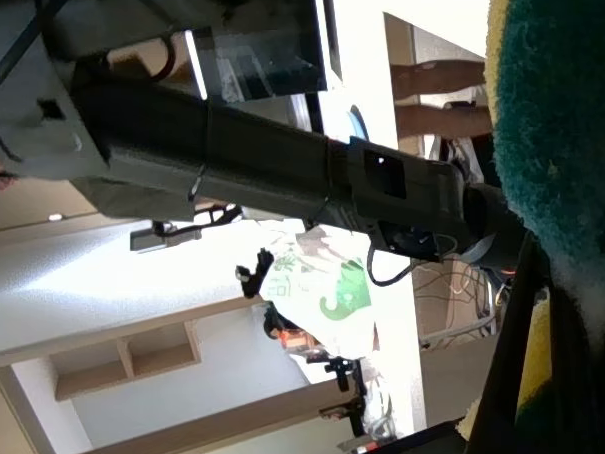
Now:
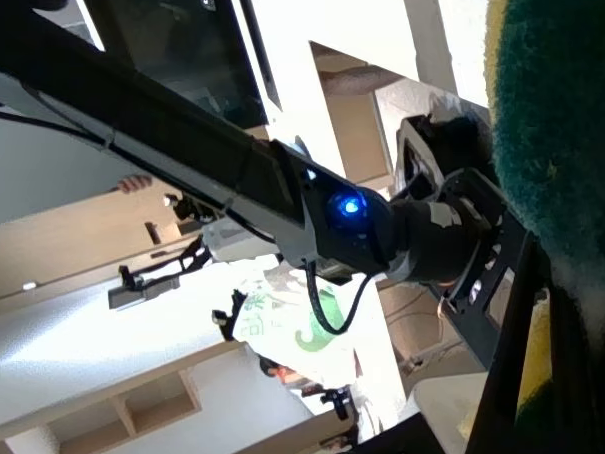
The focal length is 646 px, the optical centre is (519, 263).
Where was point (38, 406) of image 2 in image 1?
[50, 336]
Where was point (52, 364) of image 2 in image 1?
[68, 297]
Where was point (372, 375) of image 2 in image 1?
[389, 351]
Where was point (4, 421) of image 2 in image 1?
[15, 346]
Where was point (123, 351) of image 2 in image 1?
[138, 294]
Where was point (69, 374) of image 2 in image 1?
[82, 309]
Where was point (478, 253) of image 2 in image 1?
hidden
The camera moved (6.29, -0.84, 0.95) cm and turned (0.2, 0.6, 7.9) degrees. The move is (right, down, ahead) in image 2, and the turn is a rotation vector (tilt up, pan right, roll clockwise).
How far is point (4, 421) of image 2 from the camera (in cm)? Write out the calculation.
In image 1: (15, 346)
Lens distortion: too large to triangulate
Depth ≈ 285.3 cm
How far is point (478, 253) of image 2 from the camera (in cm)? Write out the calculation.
In image 1: hidden, so can't triangulate
Depth ≈ 68.0 cm
